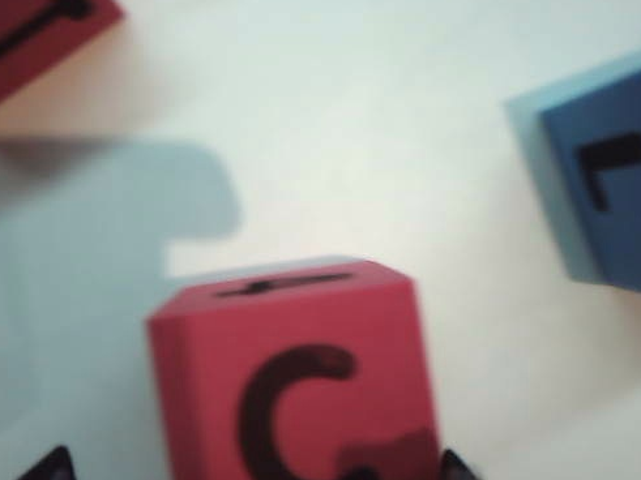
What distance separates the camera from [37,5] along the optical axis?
12.2 centimetres

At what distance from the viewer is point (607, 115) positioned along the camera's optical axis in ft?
0.431

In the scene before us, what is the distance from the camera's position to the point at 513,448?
164 millimetres

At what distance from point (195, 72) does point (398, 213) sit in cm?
6.6

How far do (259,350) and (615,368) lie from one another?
0.110 metres

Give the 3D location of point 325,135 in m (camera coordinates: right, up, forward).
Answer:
(0.001, 0.028, 0.158)

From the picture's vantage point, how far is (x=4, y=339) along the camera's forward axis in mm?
154

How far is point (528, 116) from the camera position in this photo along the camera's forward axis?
0.531ft

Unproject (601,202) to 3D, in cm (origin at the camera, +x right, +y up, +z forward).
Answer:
(6.9, 0.9, 14.8)

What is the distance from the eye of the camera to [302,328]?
0.109m

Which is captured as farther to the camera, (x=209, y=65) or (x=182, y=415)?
(x=209, y=65)

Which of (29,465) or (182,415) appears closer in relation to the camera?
(182,415)

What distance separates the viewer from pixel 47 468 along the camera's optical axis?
0.285 feet

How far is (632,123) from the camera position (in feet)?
0.408

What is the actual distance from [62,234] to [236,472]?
0.081 metres

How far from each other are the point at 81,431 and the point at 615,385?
5.70 inches

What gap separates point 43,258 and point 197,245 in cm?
4.0

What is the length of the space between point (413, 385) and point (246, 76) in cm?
9.1

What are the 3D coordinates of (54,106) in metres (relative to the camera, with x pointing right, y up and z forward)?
(-0.069, 0.035, 0.152)

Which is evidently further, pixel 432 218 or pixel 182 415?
pixel 432 218

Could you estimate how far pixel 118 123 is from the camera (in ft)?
0.504
